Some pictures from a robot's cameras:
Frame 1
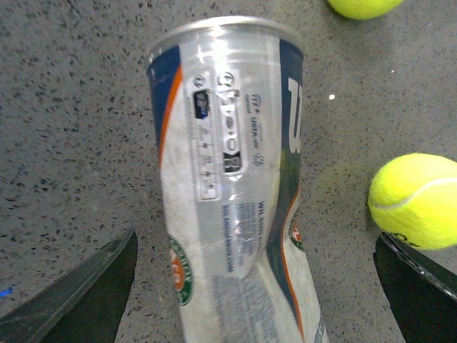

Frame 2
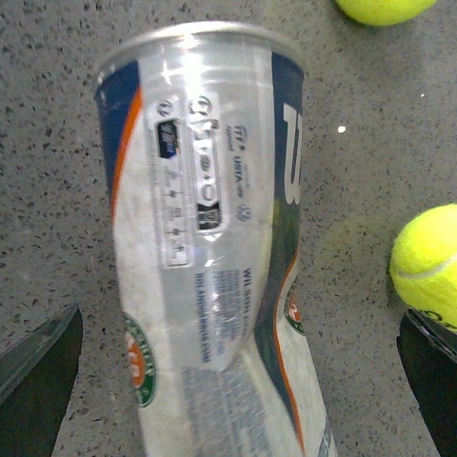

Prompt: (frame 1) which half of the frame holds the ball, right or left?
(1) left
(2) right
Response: 2

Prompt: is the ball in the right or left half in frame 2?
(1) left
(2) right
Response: 2

